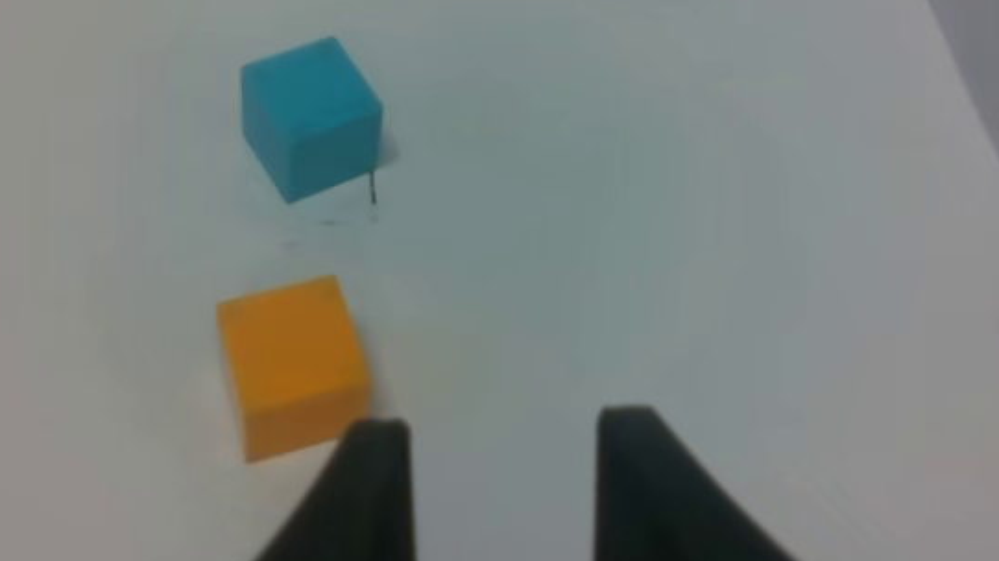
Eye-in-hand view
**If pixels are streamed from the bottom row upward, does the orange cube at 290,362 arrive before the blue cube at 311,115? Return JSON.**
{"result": "yes"}

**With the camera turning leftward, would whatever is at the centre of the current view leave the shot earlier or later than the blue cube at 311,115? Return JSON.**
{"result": "earlier"}

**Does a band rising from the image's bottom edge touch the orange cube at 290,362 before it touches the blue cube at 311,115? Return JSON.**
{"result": "yes"}

